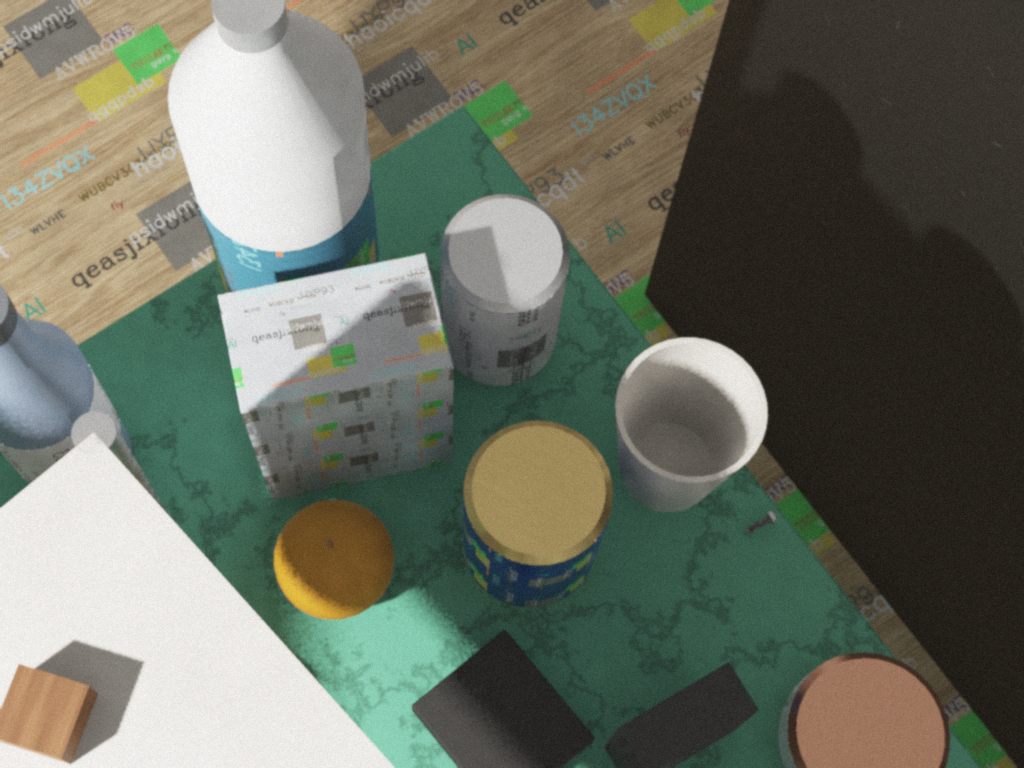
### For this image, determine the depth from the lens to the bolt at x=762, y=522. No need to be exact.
0.97 metres

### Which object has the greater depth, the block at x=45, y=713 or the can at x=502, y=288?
the can

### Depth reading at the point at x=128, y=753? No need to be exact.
0.64 metres

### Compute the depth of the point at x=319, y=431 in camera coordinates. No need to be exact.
0.88 metres

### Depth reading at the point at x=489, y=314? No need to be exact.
0.89 metres

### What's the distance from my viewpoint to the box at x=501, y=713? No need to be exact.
0.92 metres

